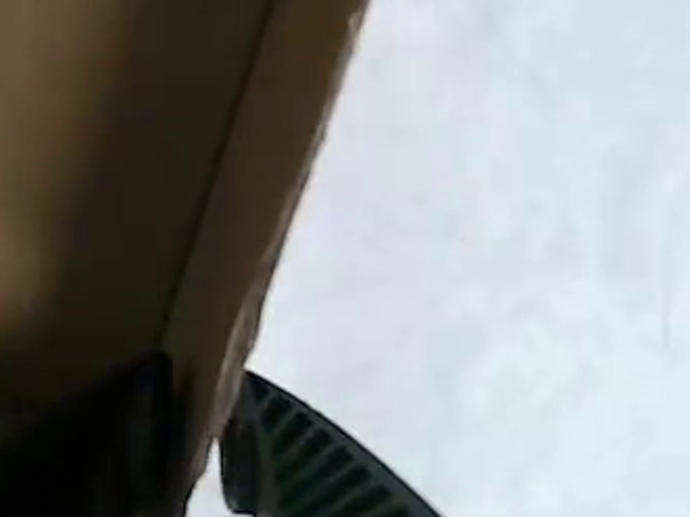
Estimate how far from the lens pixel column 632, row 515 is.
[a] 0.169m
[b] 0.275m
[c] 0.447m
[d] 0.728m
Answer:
a
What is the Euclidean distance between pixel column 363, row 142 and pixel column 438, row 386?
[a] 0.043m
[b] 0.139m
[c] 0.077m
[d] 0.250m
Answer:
a
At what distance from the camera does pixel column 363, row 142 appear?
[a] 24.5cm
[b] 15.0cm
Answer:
b
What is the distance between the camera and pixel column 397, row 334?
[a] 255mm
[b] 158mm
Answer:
b
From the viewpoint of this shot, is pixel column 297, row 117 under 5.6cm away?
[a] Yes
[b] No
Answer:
b
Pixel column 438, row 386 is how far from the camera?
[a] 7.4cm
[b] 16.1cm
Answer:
b
